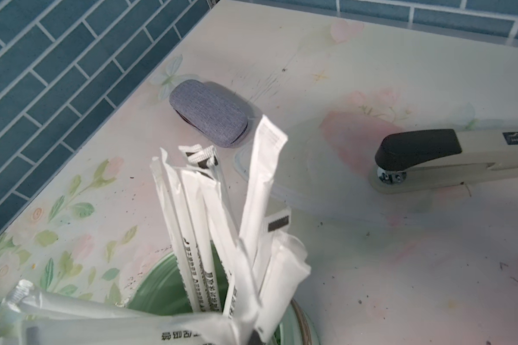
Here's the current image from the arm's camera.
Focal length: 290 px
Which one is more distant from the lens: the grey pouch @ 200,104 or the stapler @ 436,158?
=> The grey pouch
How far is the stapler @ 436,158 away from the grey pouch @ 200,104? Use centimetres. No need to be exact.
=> About 30 centimetres
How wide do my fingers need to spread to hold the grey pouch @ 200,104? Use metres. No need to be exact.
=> About 0.06 metres
